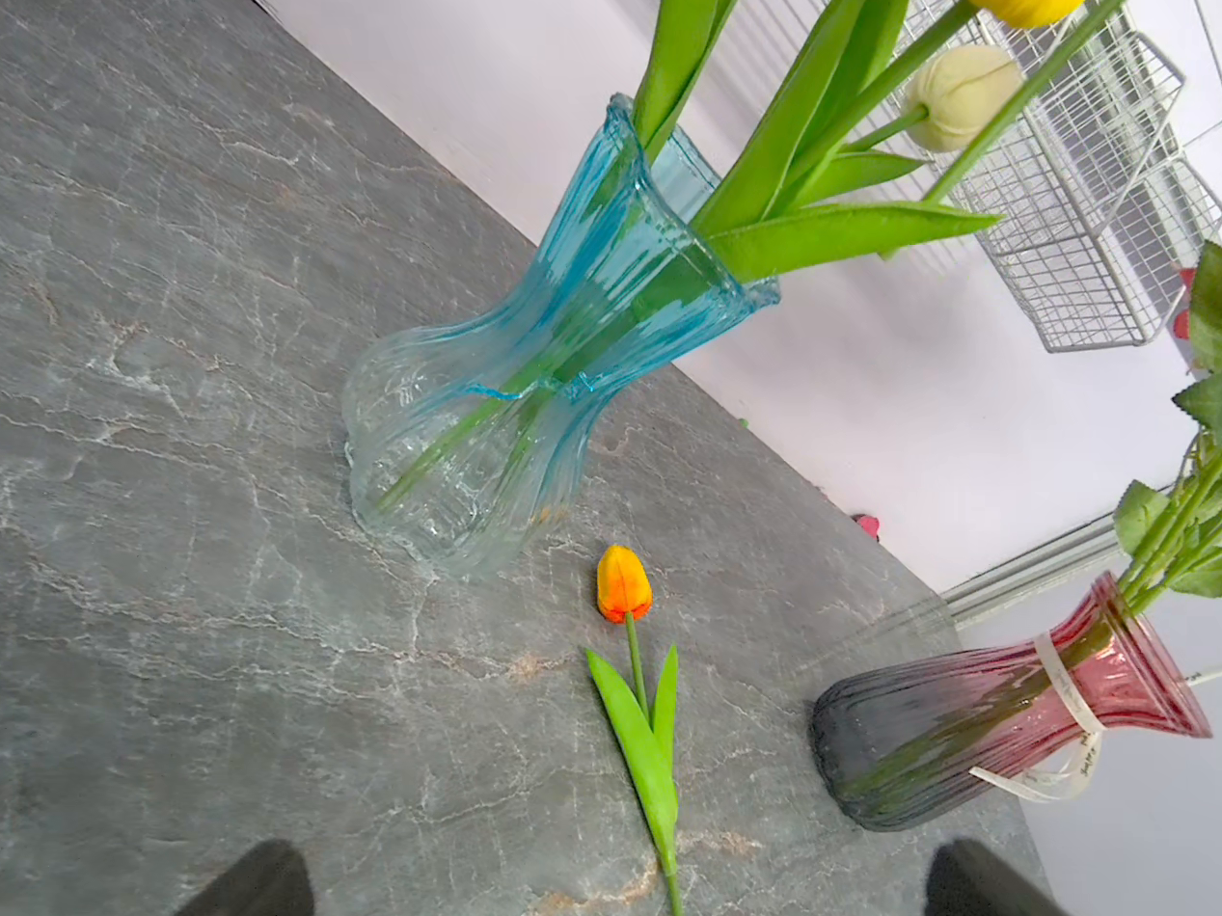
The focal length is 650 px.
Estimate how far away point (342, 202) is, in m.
0.404
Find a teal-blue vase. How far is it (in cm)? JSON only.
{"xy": [474, 404], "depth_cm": 26.3}
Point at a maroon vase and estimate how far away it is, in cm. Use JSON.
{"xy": [923, 721], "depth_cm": 44.3}
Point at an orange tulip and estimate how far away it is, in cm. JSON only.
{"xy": [621, 569], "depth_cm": 38.5}
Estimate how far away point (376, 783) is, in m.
0.252
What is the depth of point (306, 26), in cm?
47.6
